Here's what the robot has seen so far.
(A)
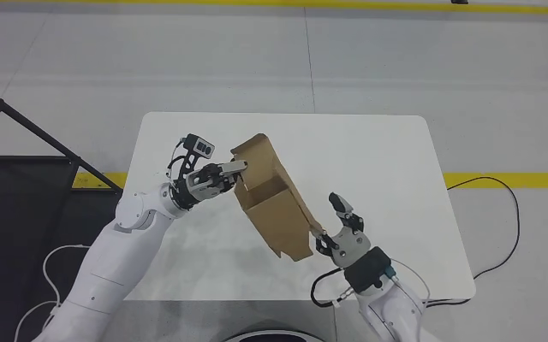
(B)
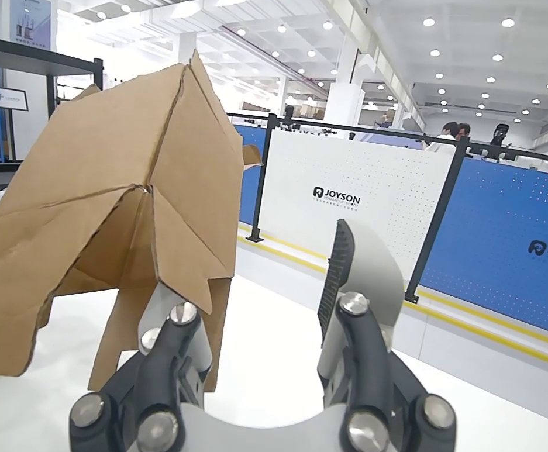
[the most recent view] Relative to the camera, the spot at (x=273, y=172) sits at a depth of 2.19 m.
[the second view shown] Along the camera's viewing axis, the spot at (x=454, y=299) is 1.79 m out.
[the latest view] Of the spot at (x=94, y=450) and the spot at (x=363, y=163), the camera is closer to the spot at (x=94, y=450).
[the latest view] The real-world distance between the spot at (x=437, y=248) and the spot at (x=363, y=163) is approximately 0.71 m.
